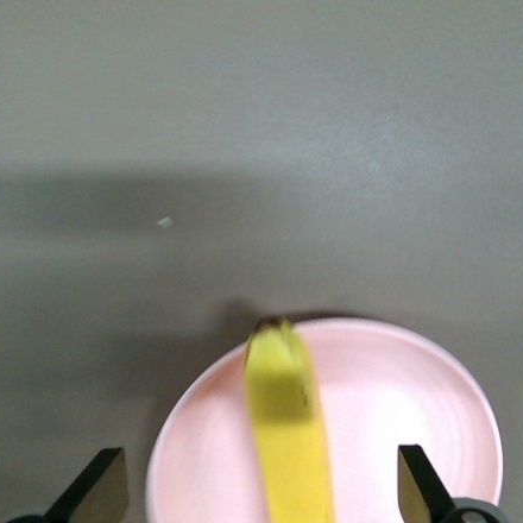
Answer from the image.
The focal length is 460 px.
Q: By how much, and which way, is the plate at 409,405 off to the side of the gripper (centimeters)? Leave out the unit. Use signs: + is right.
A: +7.8
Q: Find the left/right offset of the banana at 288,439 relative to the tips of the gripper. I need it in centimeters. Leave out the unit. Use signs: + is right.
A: +0.9
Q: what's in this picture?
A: A yellow banana resting on a pink plate on a grey surface, with two dark gripper fingers at the bottom edge.
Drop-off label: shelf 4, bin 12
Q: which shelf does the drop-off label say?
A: Shelf 4
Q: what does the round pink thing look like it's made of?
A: Looks like smooth plastic or glazed ceramic.
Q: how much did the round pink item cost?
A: Can't tell from a photo.
